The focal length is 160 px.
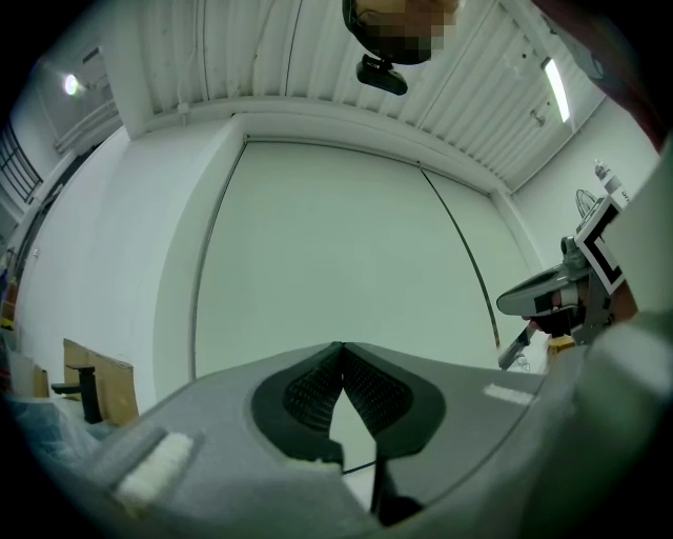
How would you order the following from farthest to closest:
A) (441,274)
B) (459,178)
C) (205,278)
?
(459,178) > (441,274) > (205,278)

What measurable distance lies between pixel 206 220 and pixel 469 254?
1.724 meters

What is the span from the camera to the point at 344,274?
715 mm

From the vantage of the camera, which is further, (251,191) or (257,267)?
(251,191)

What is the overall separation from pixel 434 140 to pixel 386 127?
0.669 metres

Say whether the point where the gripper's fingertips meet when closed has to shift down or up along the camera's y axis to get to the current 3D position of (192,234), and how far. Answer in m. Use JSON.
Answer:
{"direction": "up", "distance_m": 0.183}

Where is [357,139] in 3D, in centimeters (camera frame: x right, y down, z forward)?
(18.9, -115.0, 121.6)

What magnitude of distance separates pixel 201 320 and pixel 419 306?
97.5 centimetres

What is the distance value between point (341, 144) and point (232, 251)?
126.8cm

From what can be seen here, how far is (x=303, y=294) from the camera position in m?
0.635

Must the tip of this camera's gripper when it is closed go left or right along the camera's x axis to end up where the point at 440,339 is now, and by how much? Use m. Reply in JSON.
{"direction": "right", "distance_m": 0.526}

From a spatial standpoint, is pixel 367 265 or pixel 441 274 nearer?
pixel 367 265

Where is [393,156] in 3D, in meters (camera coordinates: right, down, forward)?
(0.575, -1.094, 1.353)

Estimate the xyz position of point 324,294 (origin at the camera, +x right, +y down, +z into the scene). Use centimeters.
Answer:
(-5.0, 12.0, 65.5)

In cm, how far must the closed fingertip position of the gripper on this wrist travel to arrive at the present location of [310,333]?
52.4

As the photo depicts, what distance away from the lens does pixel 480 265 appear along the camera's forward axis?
3.337ft

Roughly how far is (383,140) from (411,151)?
353mm

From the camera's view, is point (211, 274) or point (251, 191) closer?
point (211, 274)

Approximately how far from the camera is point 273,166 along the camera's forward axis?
3.009 feet

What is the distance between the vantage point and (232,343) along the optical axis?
49.2cm

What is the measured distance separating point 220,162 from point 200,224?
1.363ft

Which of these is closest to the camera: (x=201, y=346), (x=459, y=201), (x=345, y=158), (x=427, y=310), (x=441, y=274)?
(x=201, y=346)

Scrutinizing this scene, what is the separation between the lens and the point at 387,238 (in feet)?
2.850

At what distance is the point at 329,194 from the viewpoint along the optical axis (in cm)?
91.1

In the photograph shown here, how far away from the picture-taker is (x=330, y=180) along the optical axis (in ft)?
3.186

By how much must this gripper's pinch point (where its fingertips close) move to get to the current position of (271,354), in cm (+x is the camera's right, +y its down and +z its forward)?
(-24.4, 27.2, 40.3)

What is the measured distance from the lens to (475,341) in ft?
2.403
